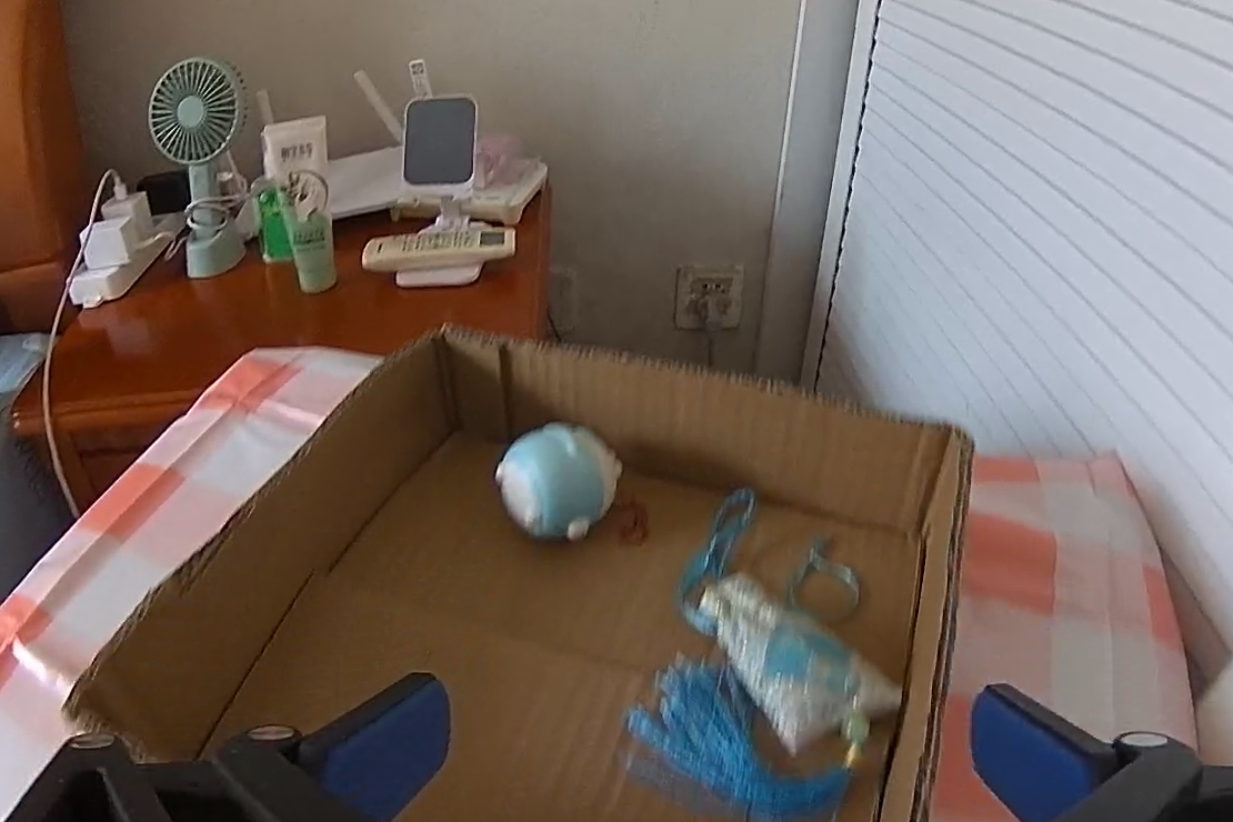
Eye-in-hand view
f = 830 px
How much is the width of the round blue plush, in centimeters? 4.9
I want to know how far the blue tasselled sachet near column 795, row 663 is from the round blue plush near column 557, row 495. (in centimeters) 11.8
